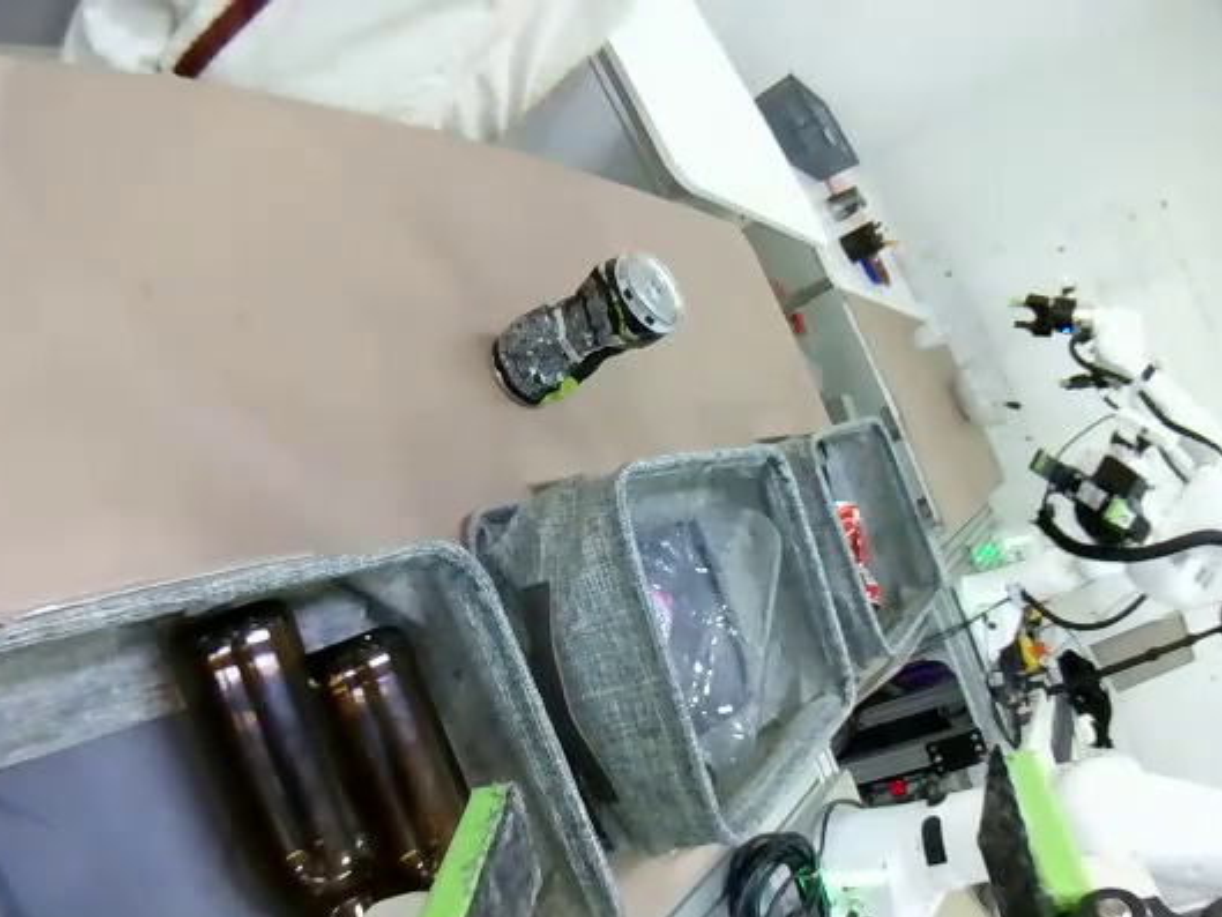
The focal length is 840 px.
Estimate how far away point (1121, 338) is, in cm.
154.5
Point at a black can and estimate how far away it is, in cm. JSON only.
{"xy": [624, 310], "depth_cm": 48.9}
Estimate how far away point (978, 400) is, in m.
2.448
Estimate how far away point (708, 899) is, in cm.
78.0
